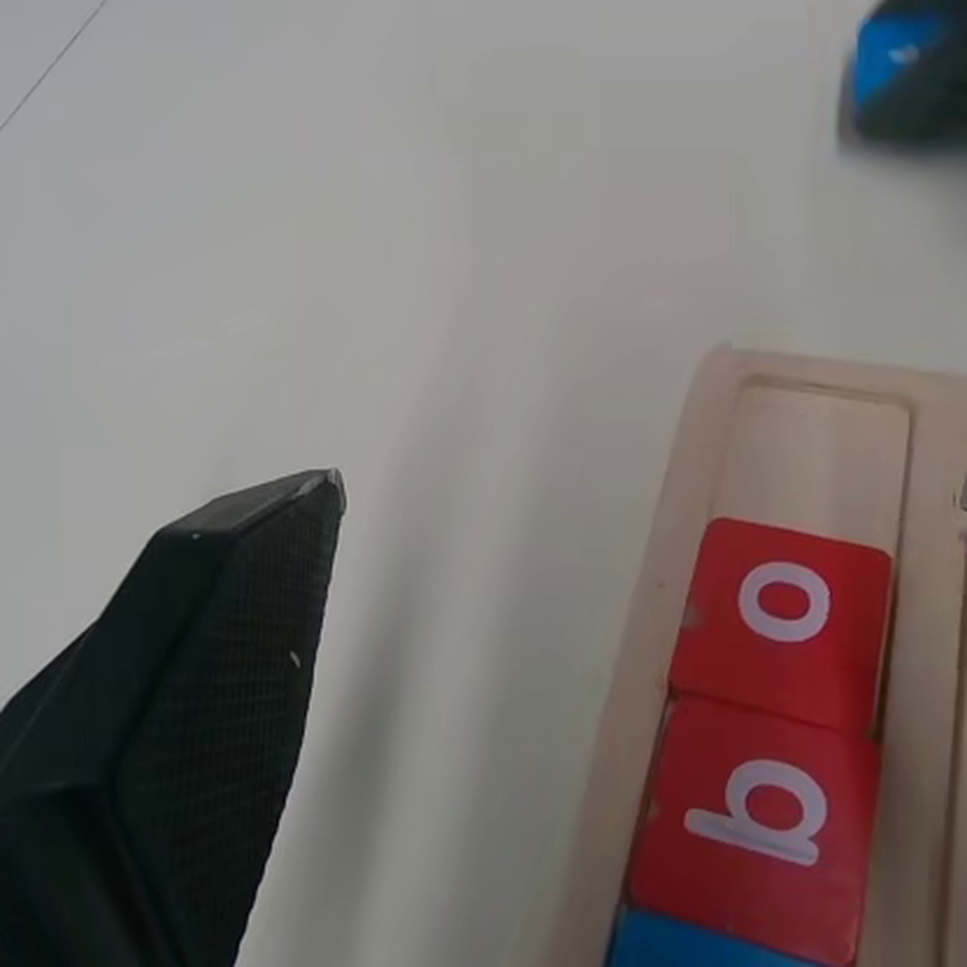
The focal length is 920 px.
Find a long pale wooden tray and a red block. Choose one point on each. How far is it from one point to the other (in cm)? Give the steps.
Long pale wooden tray: pixel (828, 449), depth ≈ 16.6 cm
Red block: pixel (756, 833), depth ≈ 12.4 cm
Offset in the image plane ≈ 5.4 cm
Depth offset = 16.6 - 12.4 = 4.2 cm
Straight-line distance = √(offset in the image plane² + depth offset²) = √(5.4² + 4.2²) = 6.8 cm
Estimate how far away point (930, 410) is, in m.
0.17
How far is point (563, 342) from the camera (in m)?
0.20
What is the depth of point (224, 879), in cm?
7.0
